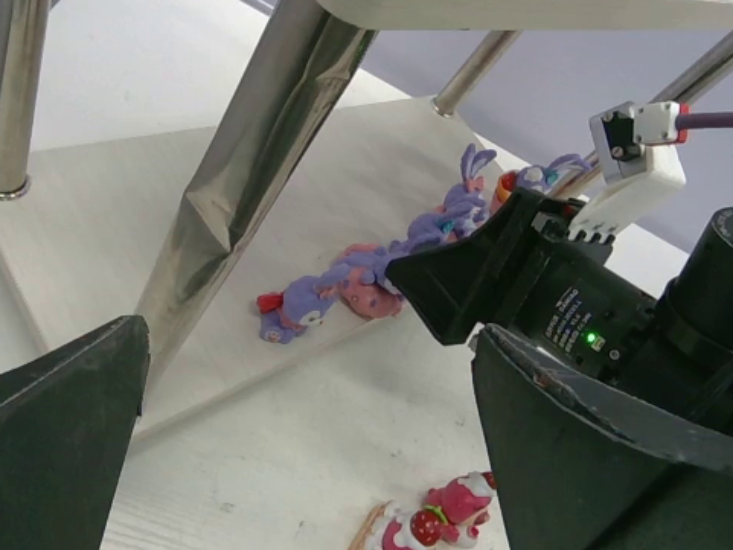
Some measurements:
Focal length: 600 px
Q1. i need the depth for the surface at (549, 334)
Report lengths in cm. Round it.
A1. 32 cm.

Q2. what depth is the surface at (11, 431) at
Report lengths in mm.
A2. 85 mm.

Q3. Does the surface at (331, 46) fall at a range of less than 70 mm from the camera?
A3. No.

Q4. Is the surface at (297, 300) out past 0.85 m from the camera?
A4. No.

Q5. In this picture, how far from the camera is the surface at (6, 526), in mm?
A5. 84 mm.

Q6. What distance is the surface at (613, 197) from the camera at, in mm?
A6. 316 mm.

